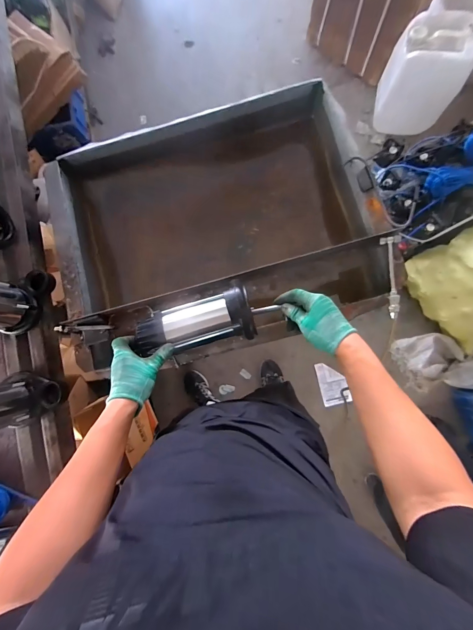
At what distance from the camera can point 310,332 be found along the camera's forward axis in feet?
1.516

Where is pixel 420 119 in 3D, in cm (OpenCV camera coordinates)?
(82.1, -87.5, 123.5)

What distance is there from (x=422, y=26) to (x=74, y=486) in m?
1.706

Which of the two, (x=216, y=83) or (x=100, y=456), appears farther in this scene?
(x=216, y=83)

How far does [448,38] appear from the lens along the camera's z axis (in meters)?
1.022

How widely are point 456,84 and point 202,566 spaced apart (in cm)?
168.0

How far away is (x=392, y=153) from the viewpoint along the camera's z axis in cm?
115.4

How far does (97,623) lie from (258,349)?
1.210 m

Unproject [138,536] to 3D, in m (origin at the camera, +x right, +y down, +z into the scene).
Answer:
(-0.084, 0.191, 0.239)

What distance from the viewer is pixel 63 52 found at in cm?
111.6

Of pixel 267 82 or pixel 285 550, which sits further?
pixel 267 82

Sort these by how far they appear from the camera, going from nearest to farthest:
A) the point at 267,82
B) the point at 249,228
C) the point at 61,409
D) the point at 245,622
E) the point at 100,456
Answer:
the point at 245,622 → the point at 100,456 → the point at 61,409 → the point at 249,228 → the point at 267,82

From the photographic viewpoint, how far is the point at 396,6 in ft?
3.703

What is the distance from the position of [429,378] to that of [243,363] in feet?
2.612

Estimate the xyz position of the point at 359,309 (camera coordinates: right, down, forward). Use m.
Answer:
(0.261, -0.011, 0.586)

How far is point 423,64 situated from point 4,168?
1.508 meters

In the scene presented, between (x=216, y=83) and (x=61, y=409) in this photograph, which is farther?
(x=216, y=83)

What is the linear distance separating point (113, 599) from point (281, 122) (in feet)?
2.965

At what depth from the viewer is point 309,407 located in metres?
1.317

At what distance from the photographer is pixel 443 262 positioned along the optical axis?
1113mm

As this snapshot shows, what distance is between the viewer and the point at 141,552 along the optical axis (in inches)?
8.71

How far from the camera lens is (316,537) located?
0.200 meters

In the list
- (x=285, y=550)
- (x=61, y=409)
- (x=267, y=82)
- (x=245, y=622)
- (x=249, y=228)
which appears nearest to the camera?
(x=245, y=622)
